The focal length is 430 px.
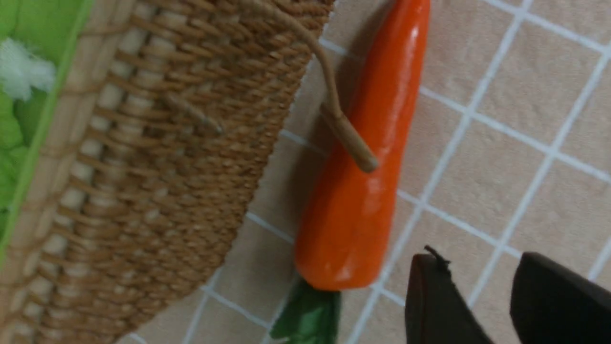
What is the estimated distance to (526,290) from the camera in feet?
0.337

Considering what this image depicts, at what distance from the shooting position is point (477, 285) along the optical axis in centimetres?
20.4

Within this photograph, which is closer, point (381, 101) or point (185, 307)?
point (381, 101)

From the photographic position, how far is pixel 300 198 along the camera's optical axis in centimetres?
22.0

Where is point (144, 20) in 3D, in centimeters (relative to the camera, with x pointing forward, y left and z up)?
(10.4, 4.0, 3.8)

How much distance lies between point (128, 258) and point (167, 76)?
0.068 meters

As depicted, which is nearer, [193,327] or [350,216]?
[350,216]

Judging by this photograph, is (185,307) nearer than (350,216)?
No

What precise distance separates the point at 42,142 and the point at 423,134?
0.515 ft

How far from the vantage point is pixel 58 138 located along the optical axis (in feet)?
0.348

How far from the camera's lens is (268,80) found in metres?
0.176

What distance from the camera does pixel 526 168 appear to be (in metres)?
0.197

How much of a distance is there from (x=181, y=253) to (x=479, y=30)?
0.548 feet

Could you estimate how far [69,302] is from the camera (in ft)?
0.425

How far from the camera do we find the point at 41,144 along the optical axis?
10.6cm

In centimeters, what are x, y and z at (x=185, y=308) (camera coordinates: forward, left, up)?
(23.9, 6.8, -7.2)

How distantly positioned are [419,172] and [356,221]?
0.047m

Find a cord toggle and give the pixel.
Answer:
(349, 139)
